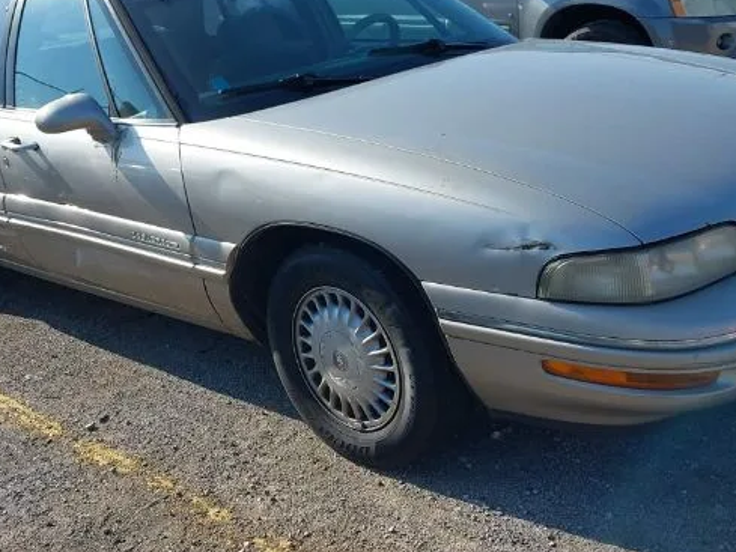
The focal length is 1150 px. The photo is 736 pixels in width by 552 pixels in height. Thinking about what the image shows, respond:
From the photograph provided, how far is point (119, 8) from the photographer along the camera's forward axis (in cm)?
420

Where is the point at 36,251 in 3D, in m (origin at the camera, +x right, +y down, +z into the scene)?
(-1.34, -0.10, 4.67)

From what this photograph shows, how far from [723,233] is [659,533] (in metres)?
0.86

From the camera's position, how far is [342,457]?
3.82 metres

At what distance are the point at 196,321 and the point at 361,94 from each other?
101 centimetres

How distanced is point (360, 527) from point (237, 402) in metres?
1.02

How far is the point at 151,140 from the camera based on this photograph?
3.94m

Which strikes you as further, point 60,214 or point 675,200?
point 60,214

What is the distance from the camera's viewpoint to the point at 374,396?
3579 millimetres

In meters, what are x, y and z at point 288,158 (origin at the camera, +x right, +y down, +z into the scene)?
(-0.25, -0.36, 3.55)

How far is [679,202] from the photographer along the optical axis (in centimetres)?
302

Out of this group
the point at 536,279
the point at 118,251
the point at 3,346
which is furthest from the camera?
the point at 3,346

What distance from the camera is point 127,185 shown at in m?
4.01

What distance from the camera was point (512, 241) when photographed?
301cm

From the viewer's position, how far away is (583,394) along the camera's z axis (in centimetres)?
305

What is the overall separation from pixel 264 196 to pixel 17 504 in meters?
1.30

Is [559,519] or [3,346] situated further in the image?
[3,346]

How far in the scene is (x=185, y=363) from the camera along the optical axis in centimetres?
469

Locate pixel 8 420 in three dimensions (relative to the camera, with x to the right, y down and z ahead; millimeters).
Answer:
(-1360, 545, 4373)

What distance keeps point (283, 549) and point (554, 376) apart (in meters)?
0.95

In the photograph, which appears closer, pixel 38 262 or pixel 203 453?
pixel 203 453

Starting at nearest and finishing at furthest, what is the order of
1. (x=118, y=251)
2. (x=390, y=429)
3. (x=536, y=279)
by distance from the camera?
(x=536, y=279), (x=390, y=429), (x=118, y=251)

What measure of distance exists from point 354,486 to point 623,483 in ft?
2.71
